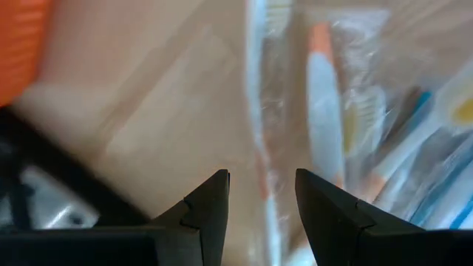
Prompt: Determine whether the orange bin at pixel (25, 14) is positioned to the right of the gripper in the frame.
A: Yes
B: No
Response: B: No

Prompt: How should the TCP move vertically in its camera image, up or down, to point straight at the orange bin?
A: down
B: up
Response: B: up

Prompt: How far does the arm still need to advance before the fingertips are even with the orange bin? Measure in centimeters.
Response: 1.4 cm

